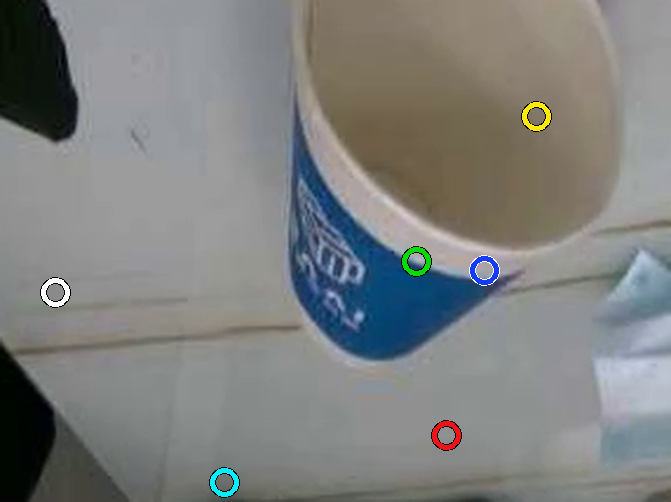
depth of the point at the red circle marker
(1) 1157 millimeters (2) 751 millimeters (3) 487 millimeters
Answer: 3
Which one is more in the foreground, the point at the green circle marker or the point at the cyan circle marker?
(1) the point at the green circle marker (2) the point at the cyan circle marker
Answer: 1
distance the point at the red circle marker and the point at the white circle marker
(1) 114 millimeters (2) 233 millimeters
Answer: 2
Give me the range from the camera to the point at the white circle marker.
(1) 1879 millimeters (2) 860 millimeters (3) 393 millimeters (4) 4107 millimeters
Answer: 3
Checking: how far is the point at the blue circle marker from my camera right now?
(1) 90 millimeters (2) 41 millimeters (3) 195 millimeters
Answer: 3
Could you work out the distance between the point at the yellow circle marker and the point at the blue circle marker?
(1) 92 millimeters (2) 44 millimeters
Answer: 2
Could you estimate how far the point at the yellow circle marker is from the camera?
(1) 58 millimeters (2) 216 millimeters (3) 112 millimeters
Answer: 2
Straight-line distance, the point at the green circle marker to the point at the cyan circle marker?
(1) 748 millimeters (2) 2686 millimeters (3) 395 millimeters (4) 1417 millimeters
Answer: 3
